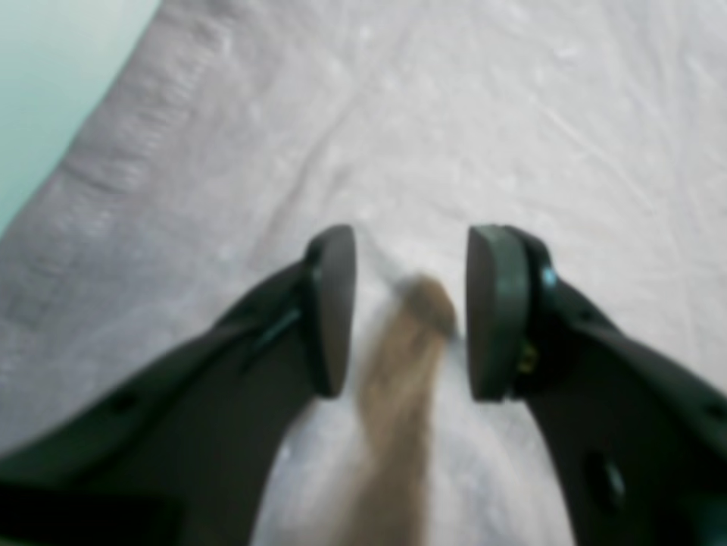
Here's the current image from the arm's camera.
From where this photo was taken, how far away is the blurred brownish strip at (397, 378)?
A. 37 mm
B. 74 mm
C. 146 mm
C
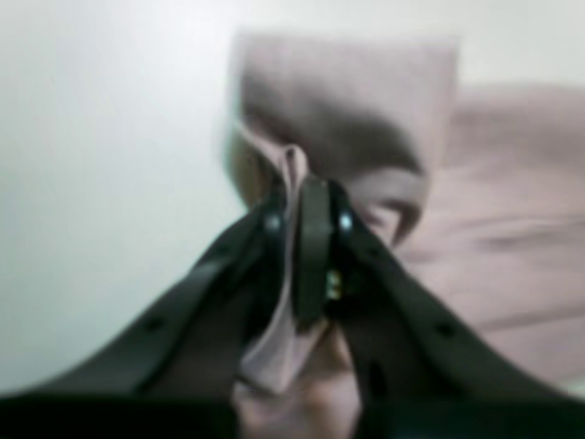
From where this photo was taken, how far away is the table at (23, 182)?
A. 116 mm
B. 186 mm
A
